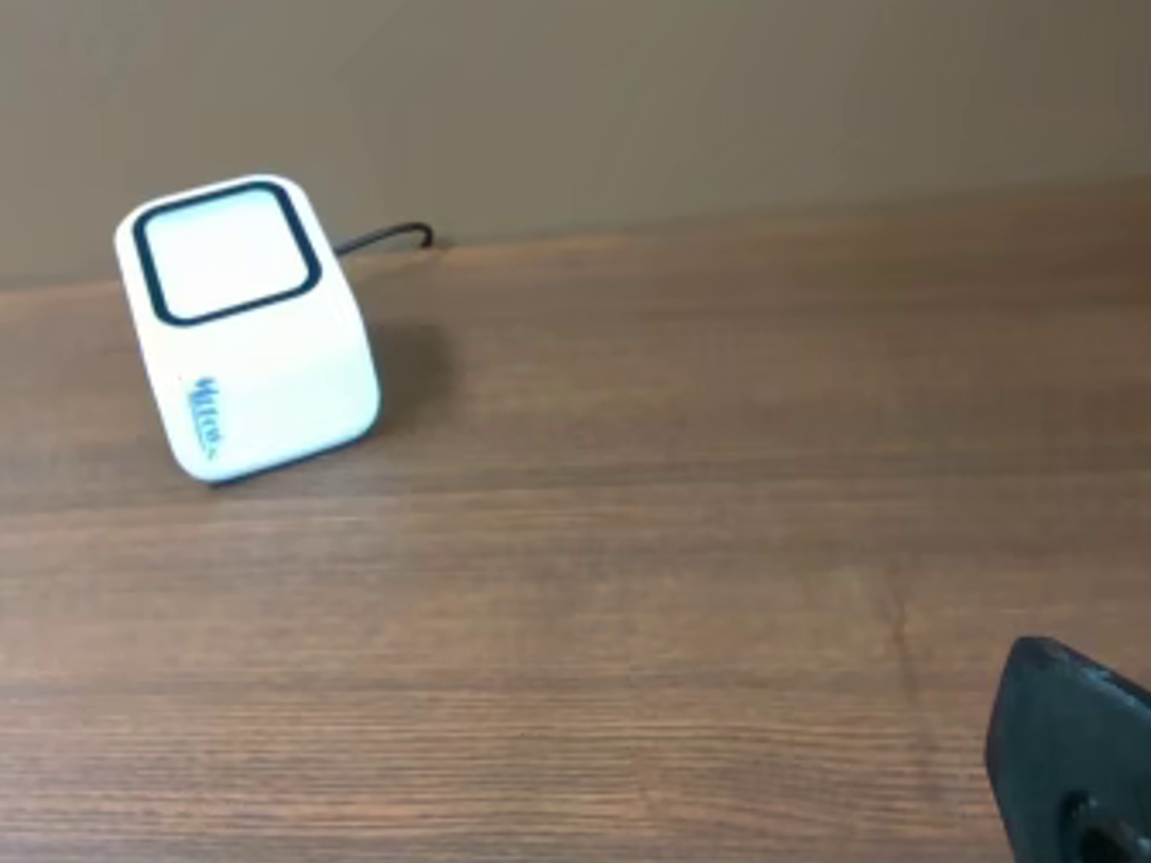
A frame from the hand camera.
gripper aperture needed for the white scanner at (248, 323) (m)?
Close to 0.090 meters.

